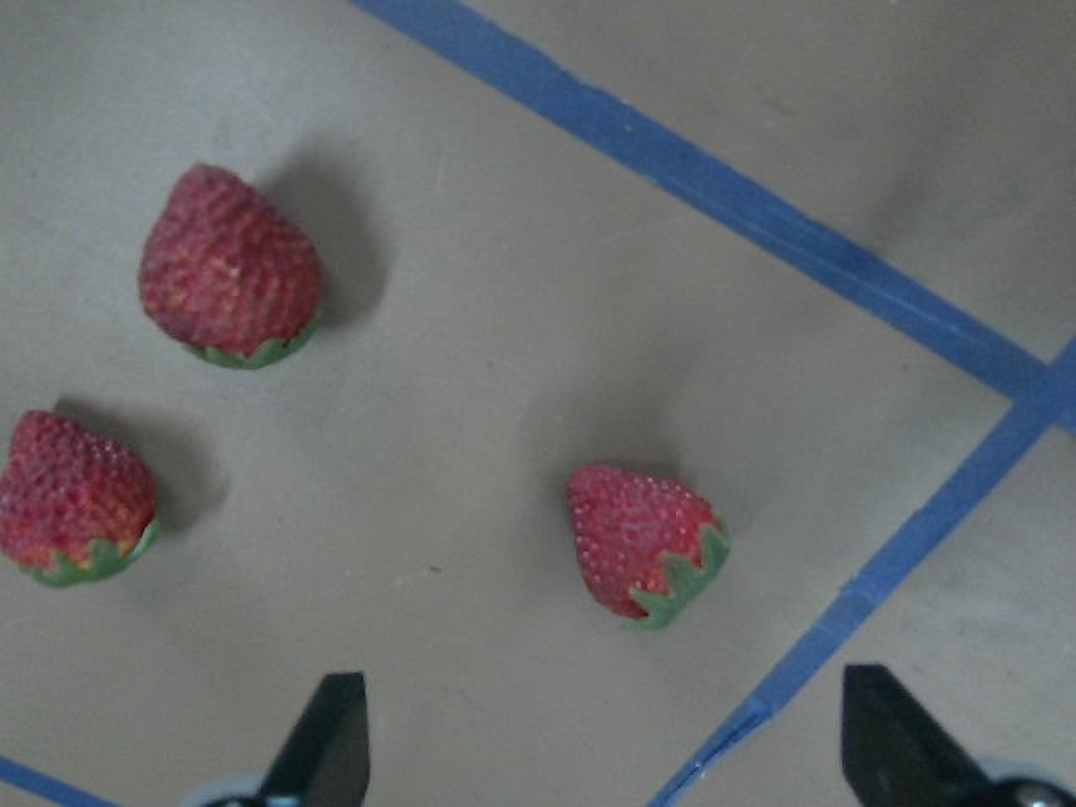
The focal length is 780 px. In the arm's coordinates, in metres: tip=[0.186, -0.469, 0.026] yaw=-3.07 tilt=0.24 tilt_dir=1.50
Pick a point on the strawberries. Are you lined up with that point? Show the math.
Strawberries: pixel (643, 542)
Spot straight below the gripper: (595, 597)
Error right in the image ≈ 0.010 m
Error up in the image ≈ 0.028 m
Image right, in the arm's axes = (cos(yaw), sin(yaw)) = (cos(-3.07), sin(-3.07)) = (-0.997, -0.072)
Image up, in the arm's axes = (-sin(yaw), cos(yaw)) = (0.072, -0.997)
Move = error right × image right + error up × image up = 0.010 × (-0.997, -0.072) + 0.028 × (0.072, -0.997) = (-0.008, -0.029) m
Goal = tip + move = (0.186, -0.469) + (-0.008, -0.029) = (0.178, -0.498) m
Distance to move = √((-0.008)² + (-0.029)²) = 0.030 m
Lined up (within 0.02 m)? 0.030 ≥ 0.02, so no
